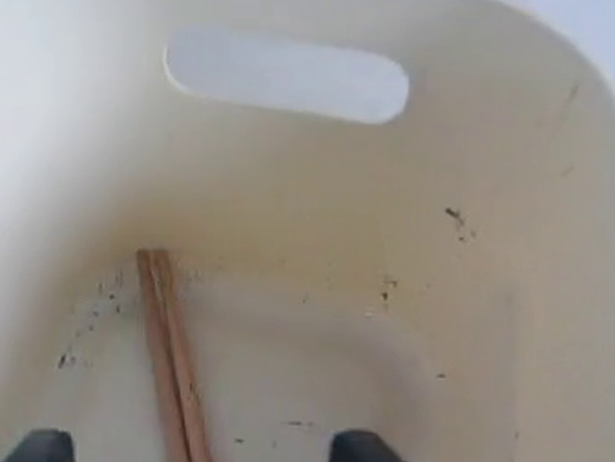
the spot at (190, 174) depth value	32.7 centimetres
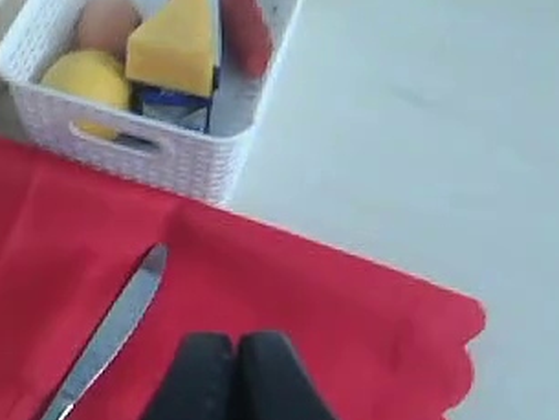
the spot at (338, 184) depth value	57.0 centimetres
